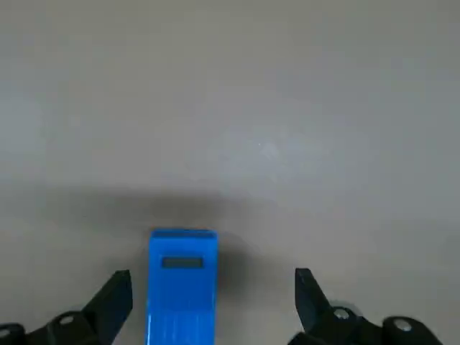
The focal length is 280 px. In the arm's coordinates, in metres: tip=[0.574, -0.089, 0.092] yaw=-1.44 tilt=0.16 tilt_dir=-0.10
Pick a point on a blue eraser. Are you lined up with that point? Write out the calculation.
Blue eraser: pixel (182, 284)
Spot straight below the gripper: (217, 248)
Offset right in the image ~ -0.027 m
Offset up in the image ~ -0.026 m
Image right, in the arm's axes = (cos(yaw), sin(yaw)) = (cos(-1.44), sin(-1.44)) = (0.130, -0.991)
Image up, in the arm's axes = (-sin(yaw), cos(yaw)) = (0.991, 0.130)
Move = offset right * image right + offset up * image up = -0.027 * (0.130, -0.991) + (-0.026) * (0.991, 0.130) = (-0.029, 0.023) m
New position = tip + move = (0.574, -0.089) + (-0.029, 0.023) = (0.545, -0.066) m
Distance to move = sqrt((-0.029)**2 + 0.023**2) = 0.037 m
Lined up (within 0.02 m)? 0.037 >= 0.02, so no
